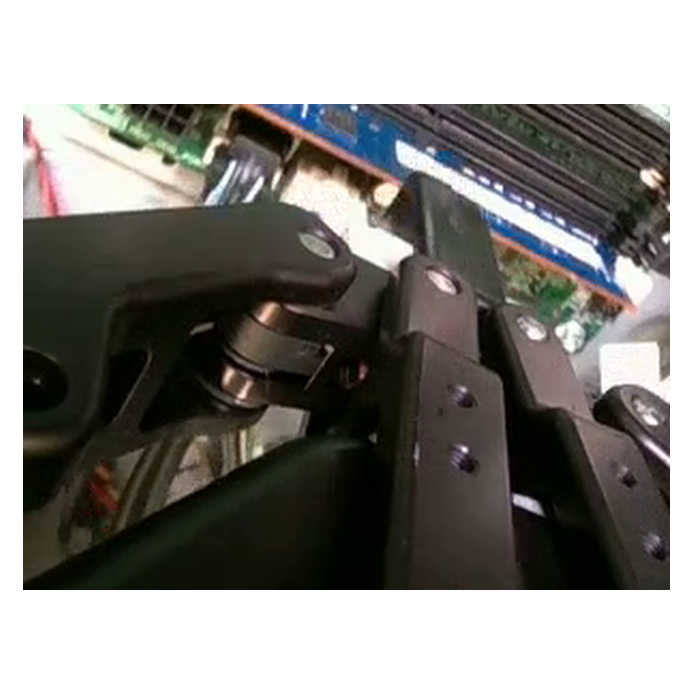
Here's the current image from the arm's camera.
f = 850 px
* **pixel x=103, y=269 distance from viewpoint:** 8.6 centimeters
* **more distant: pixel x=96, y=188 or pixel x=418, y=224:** pixel x=96, y=188
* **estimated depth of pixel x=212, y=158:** 18.8 centimeters
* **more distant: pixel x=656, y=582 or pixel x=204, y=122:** pixel x=204, y=122
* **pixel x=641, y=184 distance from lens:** 19.4 centimeters
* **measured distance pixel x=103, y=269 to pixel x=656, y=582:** 6.1 centimeters
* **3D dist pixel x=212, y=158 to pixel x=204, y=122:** 0.8 centimeters
